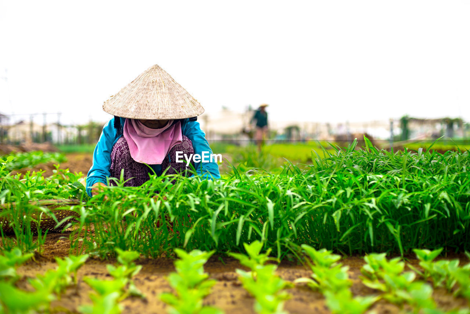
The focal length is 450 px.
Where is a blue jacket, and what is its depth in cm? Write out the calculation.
Pixel: (114, 137)
Endpoints: (93, 156), (209, 147)
Span in the image = sqrt((209 - 93)^2 + (156 - 147)^2) = 116 px
Physical span: about 50.4 cm
Depth = focal length * physical span / span in the image = 450 * 50.4 / 116 = 195.5 cm
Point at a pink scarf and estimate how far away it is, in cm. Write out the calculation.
Pixel: (151, 140)
Endpoints: (127, 141), (182, 140)
Span in the image = sqrt((182 - 127)^2 + (141 - 140)^2) = 55 px
Physical span: about 23.5 cm
Depth = focal length * physical span / span in the image = 450 * 23.5 / 55 = 192.3 cm
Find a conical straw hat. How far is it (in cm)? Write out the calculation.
Pixel: (152, 98)
Endpoints: (105, 101), (199, 103)
Span in the image = sqrt((199 - 105)^2 + (103 - 101)^2) = 94 px
Physical span: about 38.4 cm
Depth = focal length * physical span / span in the image = 450 * 38.4 / 94 = 183.8 cm
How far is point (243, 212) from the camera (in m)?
1.455
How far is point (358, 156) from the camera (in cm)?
173.3
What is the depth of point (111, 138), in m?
1.973
